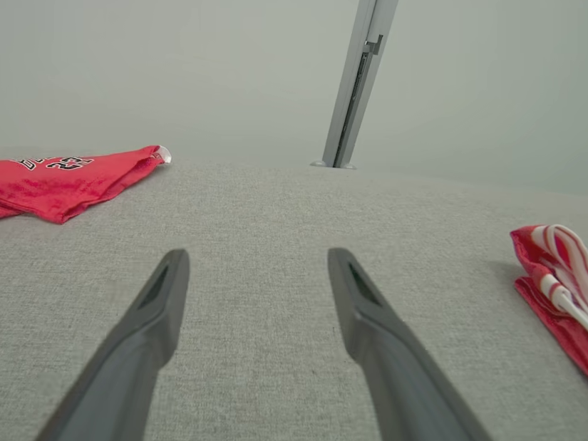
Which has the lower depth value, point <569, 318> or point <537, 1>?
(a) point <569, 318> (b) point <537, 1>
(a)
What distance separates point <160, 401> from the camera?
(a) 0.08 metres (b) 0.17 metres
(b)
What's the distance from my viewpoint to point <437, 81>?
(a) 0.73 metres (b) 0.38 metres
(a)
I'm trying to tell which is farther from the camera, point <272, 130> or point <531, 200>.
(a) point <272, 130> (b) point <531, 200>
(a)
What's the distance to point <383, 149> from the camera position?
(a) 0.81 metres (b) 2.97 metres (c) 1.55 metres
(a)
